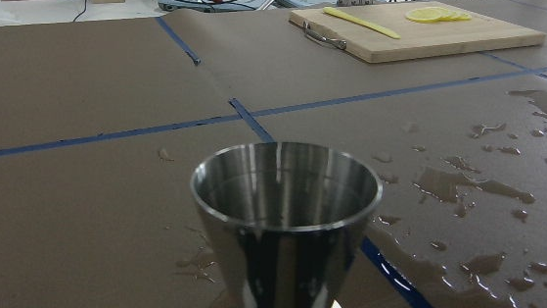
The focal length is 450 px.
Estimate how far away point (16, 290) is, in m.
0.245
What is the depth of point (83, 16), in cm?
118.0
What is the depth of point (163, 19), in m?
0.764
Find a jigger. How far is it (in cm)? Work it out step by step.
Location: (276, 259)
Endpoints: (206, 232), (363, 232)
Apparent size = 363 − 206 = 157 px
True size ≈ 6.0 cm
Distance from the camera = focal length × true size / apparent size = 450 × 6.0 / 157 = 17.2 cm
